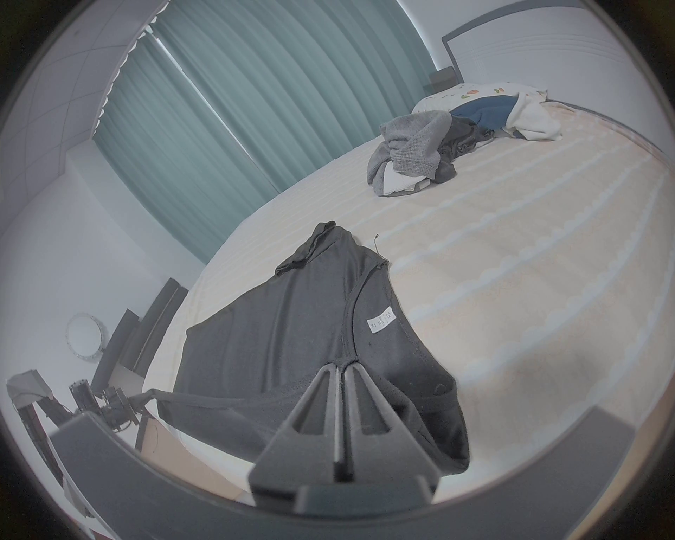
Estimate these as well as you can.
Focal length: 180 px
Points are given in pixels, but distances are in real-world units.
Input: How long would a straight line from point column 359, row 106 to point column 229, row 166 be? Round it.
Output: 124 cm
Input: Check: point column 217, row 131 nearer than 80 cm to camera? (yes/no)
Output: no
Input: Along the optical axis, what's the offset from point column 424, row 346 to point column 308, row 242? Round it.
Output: 22 cm
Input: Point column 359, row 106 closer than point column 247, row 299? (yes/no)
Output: no
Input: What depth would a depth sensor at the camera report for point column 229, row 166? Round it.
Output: 139 cm
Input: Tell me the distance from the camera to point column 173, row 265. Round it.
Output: 179 cm
